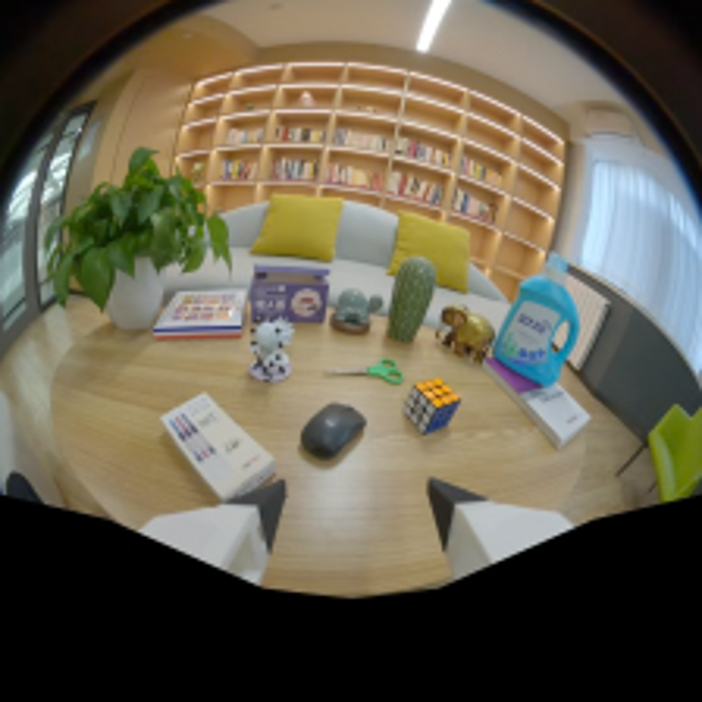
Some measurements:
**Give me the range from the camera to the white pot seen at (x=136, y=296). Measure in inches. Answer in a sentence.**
The camera is separated from the white pot seen at (x=136, y=296) by 15.6 in.

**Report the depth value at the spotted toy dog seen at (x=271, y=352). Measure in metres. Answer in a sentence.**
The spotted toy dog seen at (x=271, y=352) lies at roughly 0.375 m from the camera.

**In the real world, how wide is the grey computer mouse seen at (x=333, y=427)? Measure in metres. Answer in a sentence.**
Width-wise, the grey computer mouse seen at (x=333, y=427) comes in at 0.052 m.

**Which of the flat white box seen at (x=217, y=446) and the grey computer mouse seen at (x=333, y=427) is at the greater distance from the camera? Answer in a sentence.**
For the flat white box seen at (x=217, y=446) versus the grey computer mouse seen at (x=333, y=427), the deeper object is the grey computer mouse.

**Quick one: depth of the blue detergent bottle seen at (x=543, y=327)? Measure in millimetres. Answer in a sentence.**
The blue detergent bottle seen at (x=543, y=327) lies at roughly 446 mm from the camera.

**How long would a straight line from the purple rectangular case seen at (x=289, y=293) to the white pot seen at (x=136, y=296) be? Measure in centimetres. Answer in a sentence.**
Measured point to point, the purple rectangular case seen at (x=289, y=293) and the white pot seen at (x=136, y=296) are 32.2 cm apart.

